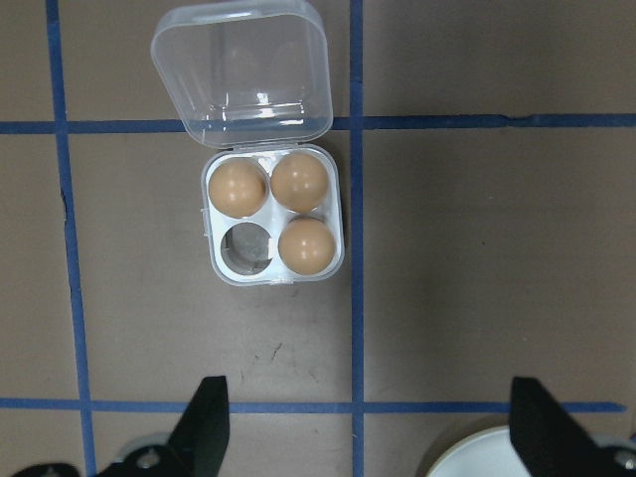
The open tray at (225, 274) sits thirty-five centimetres from the camera.
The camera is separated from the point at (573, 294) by thirty-eight centimetres.
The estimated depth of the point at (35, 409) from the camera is forty centimetres.
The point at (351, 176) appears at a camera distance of thirty-seven centimetres.
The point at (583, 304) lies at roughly thirty-eight centimetres from the camera.
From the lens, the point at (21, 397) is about forty centimetres away.
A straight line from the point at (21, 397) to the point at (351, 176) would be thirty-five centimetres long.
